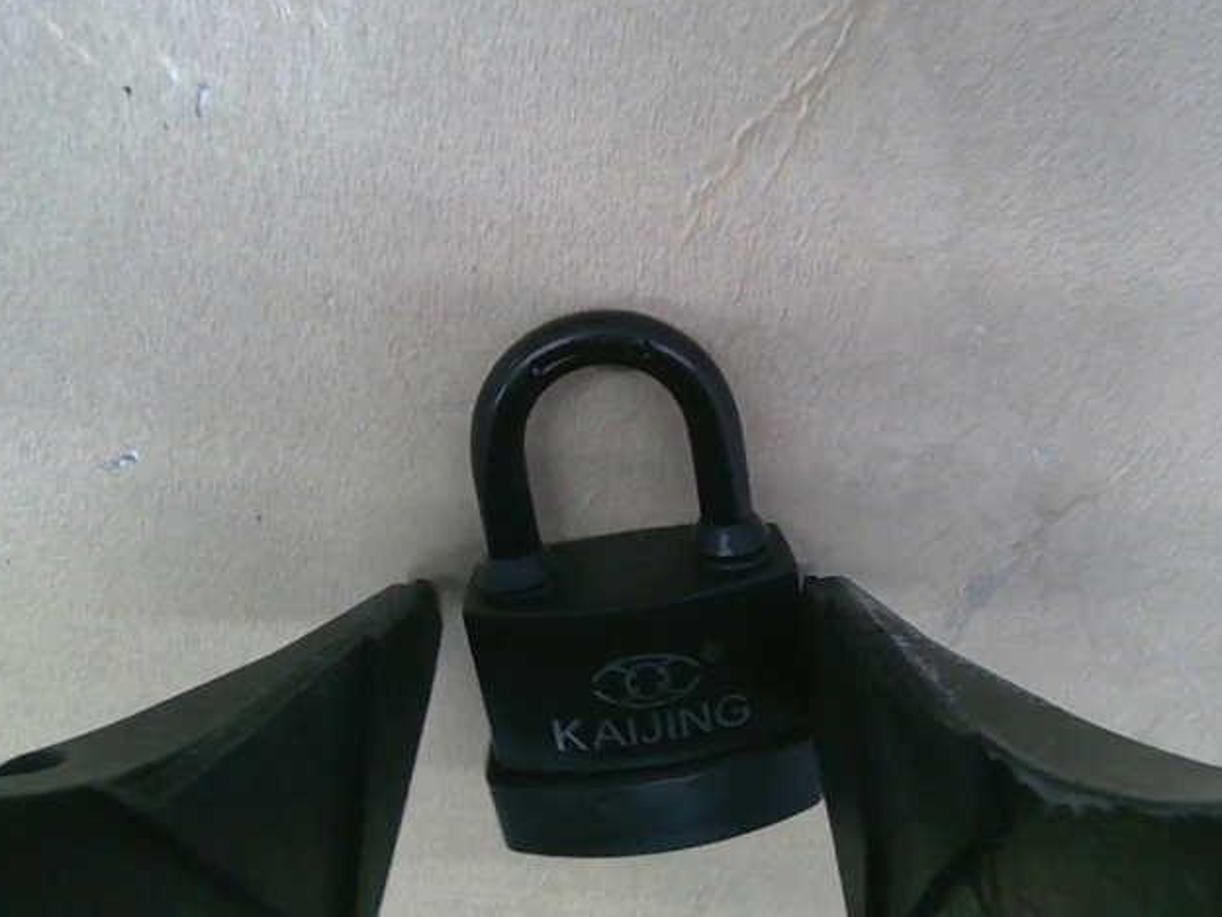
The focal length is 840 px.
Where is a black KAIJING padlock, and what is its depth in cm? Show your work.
Pixel: (631, 624)
Opposite edges: (603, 313), (656, 851)
Apparent span = √((656 - 603)² + (851 - 313)²) = 541 px
Actual span ≈ 8.6 cm
Distance = focal length × actual span / apparent span = 840 × 8.6 / 541 = 13.4 cm
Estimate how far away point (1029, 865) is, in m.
0.061
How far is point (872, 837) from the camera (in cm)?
10.4
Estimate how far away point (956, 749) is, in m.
0.076
